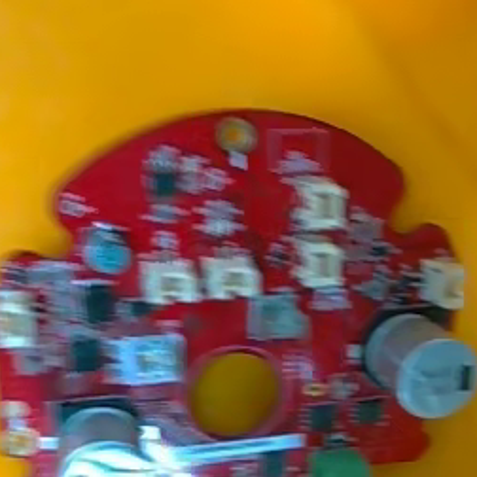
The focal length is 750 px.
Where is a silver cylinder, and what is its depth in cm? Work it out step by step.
Pixel: (428, 371)
Edges: (382, 323), (462, 403)
Span in pixels = sqrt((462 - 382)^2 + (403 - 323)^2) = 113 px
Physical span: about 2.1 cm
Depth = focal length * physical span / span in pixels = 750 * 2.1 / 113 = 13.9 cm
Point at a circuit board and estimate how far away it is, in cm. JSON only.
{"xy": [296, 247], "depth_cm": 13.6}
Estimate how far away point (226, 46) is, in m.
0.141
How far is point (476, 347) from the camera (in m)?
0.161
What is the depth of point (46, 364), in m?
0.136
